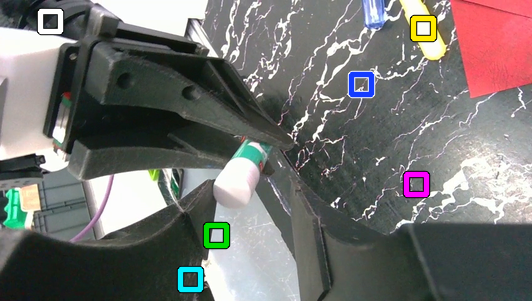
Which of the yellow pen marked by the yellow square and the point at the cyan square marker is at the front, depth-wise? the point at the cyan square marker
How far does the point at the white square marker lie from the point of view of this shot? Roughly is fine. roughly 146 mm
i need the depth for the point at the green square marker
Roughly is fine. roughly 750 mm
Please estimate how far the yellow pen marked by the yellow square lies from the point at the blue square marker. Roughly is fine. roughly 93 mm
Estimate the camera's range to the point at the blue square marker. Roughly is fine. roughly 343 mm
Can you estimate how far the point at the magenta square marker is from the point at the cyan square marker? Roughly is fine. roughly 292 mm
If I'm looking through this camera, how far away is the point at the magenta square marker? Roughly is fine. roughly 308 mm
